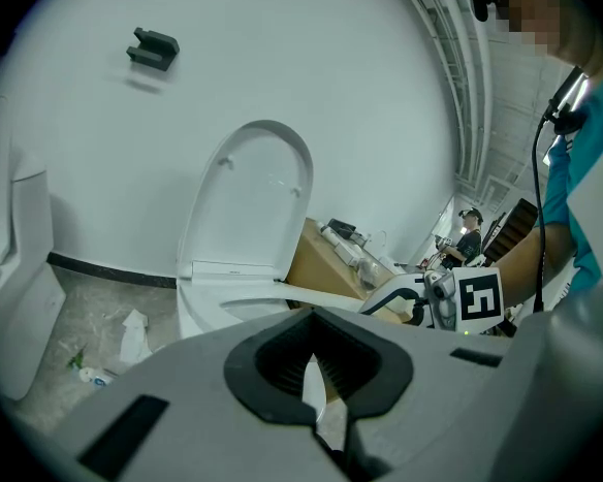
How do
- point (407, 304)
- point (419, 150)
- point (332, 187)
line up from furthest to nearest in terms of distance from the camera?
point (419, 150) > point (332, 187) > point (407, 304)

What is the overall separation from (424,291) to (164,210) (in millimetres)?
889

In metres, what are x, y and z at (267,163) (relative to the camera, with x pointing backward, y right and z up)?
(-0.456, -0.108, 0.245)

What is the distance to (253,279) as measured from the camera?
560 mm

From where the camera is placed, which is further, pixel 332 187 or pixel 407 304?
pixel 332 187

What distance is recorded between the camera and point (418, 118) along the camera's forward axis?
912 millimetres

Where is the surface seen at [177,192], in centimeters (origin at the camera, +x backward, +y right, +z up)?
(-54.9, -53.2, 19.9)

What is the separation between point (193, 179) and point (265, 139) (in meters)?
0.376

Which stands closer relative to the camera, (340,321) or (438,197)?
(340,321)

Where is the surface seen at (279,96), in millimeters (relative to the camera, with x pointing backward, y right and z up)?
(-509, -101, 613)

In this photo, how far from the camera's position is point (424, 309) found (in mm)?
176

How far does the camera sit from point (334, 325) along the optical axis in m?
0.082

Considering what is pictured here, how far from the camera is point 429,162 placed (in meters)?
1.360

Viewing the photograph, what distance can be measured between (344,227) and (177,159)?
0.957 m

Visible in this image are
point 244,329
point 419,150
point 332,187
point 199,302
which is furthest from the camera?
point 419,150

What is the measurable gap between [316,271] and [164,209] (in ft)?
2.308

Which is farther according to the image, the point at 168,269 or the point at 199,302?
the point at 168,269

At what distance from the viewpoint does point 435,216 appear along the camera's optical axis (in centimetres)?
249.7

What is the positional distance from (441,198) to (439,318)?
3.298m

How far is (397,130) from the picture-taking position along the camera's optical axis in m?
0.897

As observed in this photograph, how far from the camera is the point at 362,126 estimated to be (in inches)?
30.19

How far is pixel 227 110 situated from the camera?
46.5 cm

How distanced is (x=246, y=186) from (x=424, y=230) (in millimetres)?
3339
